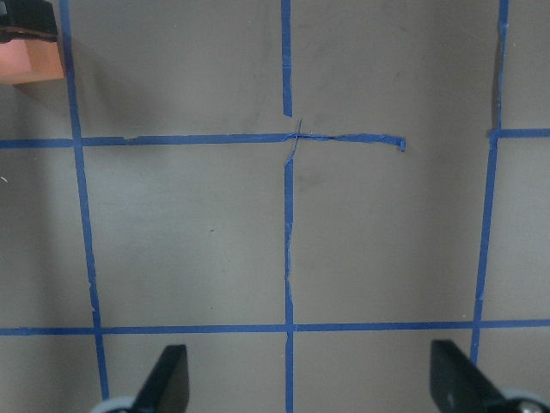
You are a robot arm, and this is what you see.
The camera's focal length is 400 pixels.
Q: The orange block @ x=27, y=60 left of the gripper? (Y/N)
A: Y
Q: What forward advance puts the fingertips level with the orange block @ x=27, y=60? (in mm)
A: 248 mm
